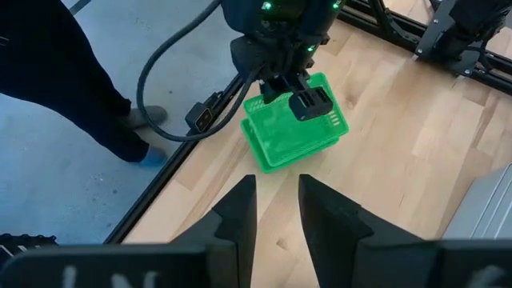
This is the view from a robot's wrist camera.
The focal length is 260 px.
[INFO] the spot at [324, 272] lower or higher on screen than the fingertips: Lower.
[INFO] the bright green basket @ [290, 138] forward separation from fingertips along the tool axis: 35 centimetres.
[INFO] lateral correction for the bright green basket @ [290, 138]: Right.
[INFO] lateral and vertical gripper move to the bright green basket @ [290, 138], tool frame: Right: 5 centimetres, down: 10 centimetres.
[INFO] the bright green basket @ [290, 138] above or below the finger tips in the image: Above.
